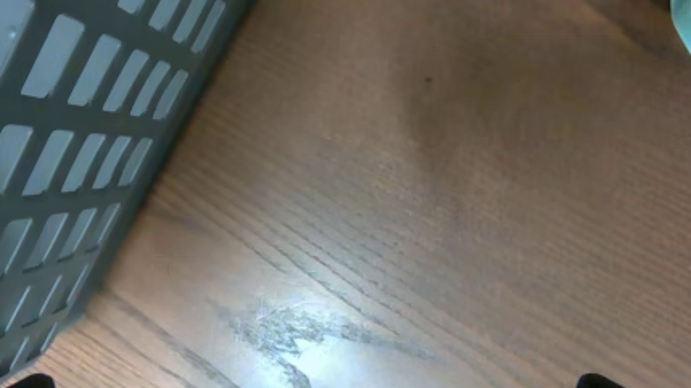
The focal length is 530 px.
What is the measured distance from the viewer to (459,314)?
27.2cm

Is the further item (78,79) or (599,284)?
(599,284)

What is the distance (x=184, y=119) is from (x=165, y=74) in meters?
0.073

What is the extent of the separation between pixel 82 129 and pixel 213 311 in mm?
141

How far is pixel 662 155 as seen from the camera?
0.853 ft

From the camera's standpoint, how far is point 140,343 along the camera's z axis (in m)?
0.296

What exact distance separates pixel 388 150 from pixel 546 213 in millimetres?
85

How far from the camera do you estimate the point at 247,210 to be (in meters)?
0.287

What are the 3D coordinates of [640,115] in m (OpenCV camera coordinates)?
(0.141, -0.037, 0.262)

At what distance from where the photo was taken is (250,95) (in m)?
0.287

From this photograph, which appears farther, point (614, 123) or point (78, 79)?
point (614, 123)

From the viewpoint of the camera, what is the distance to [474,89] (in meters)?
0.272

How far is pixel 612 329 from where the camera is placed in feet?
0.861

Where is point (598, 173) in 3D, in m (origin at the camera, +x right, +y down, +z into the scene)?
(0.123, -0.010, 0.264)

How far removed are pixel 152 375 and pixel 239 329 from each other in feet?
0.204

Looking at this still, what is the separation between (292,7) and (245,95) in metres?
0.053

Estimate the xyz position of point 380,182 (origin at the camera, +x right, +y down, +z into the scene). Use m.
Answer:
(0.018, -0.006, 0.278)

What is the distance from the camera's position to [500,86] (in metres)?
0.270

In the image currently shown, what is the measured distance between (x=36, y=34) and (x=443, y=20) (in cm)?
19.6

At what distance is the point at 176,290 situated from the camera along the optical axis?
293 millimetres

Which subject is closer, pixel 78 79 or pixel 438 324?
pixel 78 79
